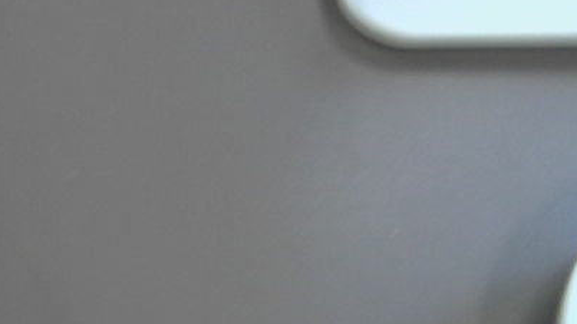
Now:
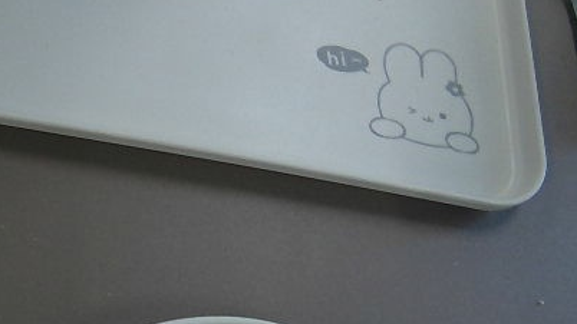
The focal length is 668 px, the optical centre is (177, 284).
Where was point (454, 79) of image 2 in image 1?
out of view
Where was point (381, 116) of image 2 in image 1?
out of view
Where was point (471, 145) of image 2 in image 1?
out of view
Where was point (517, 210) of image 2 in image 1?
out of view
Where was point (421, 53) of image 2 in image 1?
out of view
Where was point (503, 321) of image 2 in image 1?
out of view
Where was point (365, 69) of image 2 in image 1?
out of view
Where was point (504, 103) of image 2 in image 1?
out of view
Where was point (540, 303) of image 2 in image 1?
out of view
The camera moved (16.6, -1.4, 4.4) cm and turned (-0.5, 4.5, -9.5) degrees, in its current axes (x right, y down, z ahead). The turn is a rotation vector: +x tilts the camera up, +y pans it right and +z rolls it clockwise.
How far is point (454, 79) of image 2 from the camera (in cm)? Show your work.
In image 1: out of view, so can't triangulate
Depth by eye ≈ 35.6 cm
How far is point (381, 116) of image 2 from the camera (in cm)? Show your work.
In image 1: out of view, so can't triangulate
Depth by eye ≈ 33.9 cm
